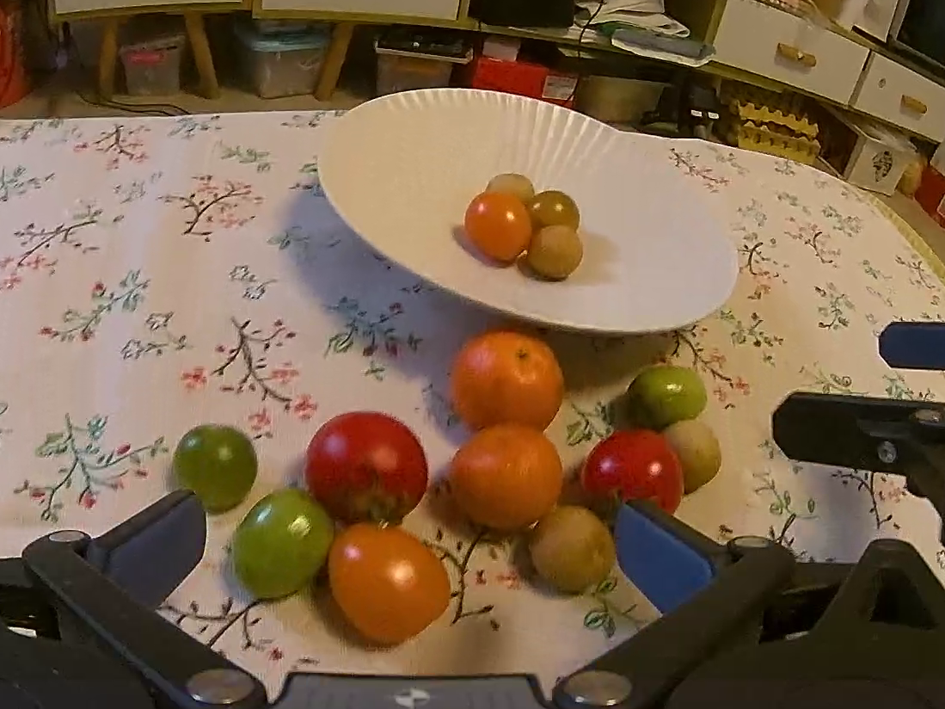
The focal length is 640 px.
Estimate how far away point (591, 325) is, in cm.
22.8
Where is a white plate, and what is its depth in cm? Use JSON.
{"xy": [403, 162], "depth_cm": 33.0}
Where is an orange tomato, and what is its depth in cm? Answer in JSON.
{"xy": [389, 585], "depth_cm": 17.1}
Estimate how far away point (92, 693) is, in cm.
5.4
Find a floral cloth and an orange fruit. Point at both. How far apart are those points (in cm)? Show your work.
Floral cloth: pixel (54, 298), depth ≈ 25.8 cm
Orange fruit: pixel (504, 379), depth ≈ 22.2 cm
Offset across the image ≈ 19.7 cm
Depth offset = 25.8 - 22.2 = 3.6 cm
Straight-line distance = √(offset across the image² + depth offset²) = √(19.7² + 3.6²) = 20.0 cm
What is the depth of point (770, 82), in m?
1.198
